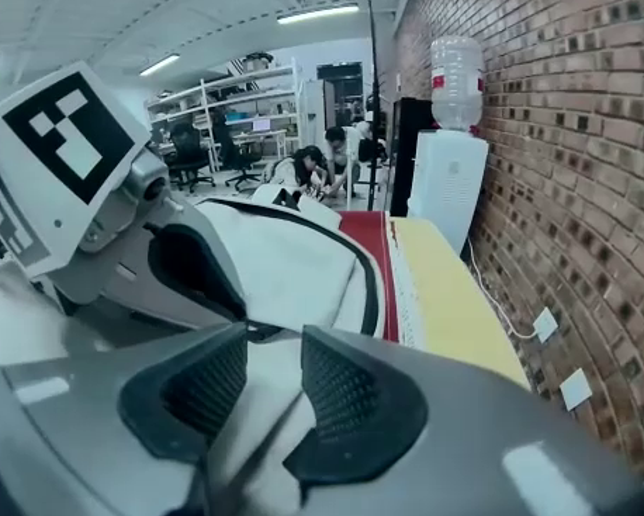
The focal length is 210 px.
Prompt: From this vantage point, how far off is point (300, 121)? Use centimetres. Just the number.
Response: 321

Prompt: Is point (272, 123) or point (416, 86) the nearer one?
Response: point (416, 86)

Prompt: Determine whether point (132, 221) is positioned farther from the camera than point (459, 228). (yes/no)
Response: no

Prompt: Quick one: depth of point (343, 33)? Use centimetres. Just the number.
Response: 252

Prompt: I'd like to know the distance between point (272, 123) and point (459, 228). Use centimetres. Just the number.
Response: 349

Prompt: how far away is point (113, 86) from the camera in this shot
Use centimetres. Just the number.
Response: 203

